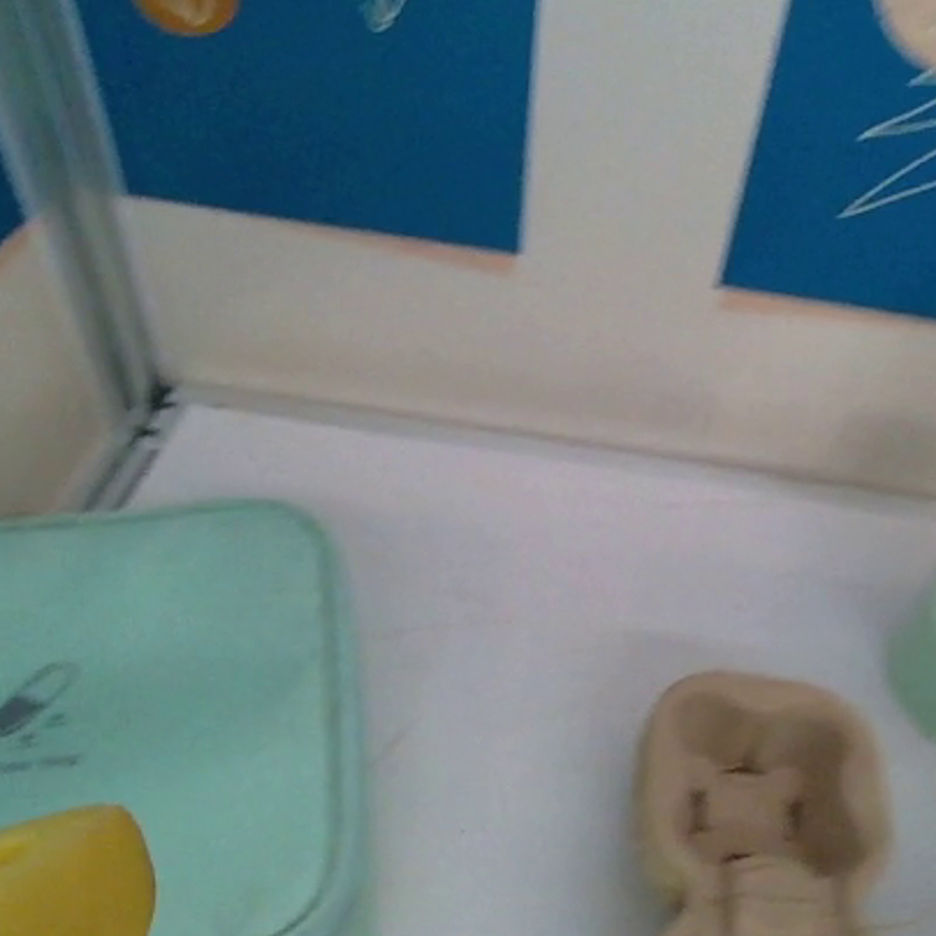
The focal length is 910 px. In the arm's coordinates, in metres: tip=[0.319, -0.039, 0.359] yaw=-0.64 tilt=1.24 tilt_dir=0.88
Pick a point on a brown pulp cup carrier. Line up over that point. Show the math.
Brown pulp cup carrier: at (768, 872)
Where the gripper would land: below the picture
Offset right in the picture: about 0.104 m
Offset up in the picture: about 0.115 m
Picture right, in the arm's axes = (cos(yaw), sin(yaw)) = (cos(-0.64), sin(-0.64)) = (0.802, -0.597)
Picture up, in the arm's axes = (-sin(yaw), cos(yaw)) = (0.597, 0.802)
Move = offset right * picture right + offset up * picture up = 0.104 * (0.802, -0.597) + 0.115 * (0.597, 0.802) = (0.152, 0.030) m
Target = tip + move = (0.319, -0.039) + (0.152, 0.030) = (0.471, -0.009) m
Length of the move = sqrt(0.152^2 + 0.030^2) = 0.155 m
Lined up before moving (within 0.02 m)? 0.155 >= 0.02, so no
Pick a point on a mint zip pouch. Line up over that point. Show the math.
Mint zip pouch: at (77, 700)
Where the gripper would land: below the picture
Offset right in the picture: about -0.181 m
Offset up in the picture: about 0.169 m
Picture right, in the arm's axes = (cos(yaw), sin(yaw)) = (cos(-0.64), sin(-0.64)) = (0.802, -0.597)
Picture up, in the arm's axes = (-sin(yaw), cos(yaw)) = (0.597, 0.802)
Move = offset right * picture right + offset up * picture up = -0.181 * (0.802, -0.597) + 0.169 * (0.597, 0.802) = (-0.044, 0.244) m
Target = tip + move = (0.319, -0.039) + (-0.044, 0.244) = (0.275, 0.205) m
Length of the move = sqrt((-0.044)^2 + 0.244^2) = 0.248 m
Lined up before moving (within 0.02 m)? 0.248 >= 0.02, so no
